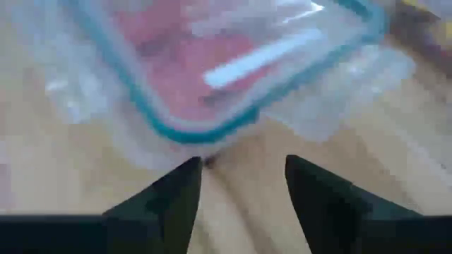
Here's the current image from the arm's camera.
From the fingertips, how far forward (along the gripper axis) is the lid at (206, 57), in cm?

Around 14.7 cm

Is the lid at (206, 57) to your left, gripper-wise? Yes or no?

Yes

